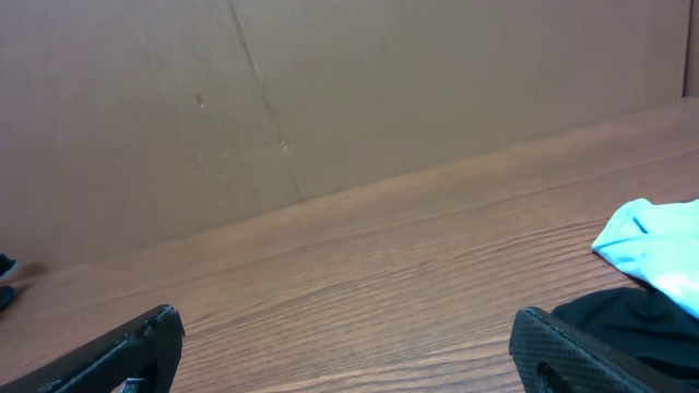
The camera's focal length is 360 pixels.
lens-to-pixel <607, 308> distance: 274 millimeters
pixel <79, 292> depth (from camera): 585 millimeters
range pixel <605, 209> to pixel <87, 183>: 782 millimeters
